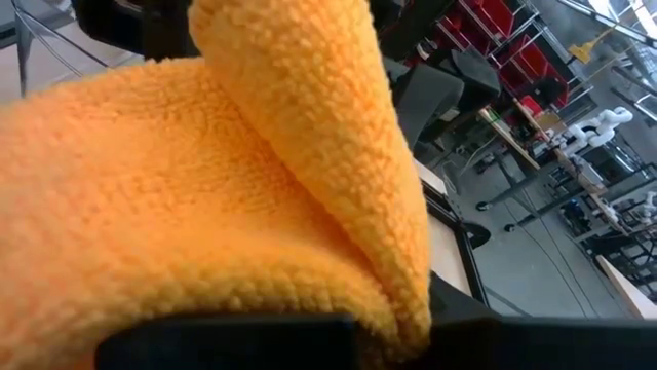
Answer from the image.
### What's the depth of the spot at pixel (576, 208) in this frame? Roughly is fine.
471 cm

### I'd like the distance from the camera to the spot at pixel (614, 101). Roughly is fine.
406 cm

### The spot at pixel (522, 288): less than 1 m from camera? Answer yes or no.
no

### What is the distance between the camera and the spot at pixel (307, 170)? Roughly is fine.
6 cm

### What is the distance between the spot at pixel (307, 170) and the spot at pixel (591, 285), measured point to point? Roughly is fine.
545 cm

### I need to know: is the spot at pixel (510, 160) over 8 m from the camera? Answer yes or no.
no

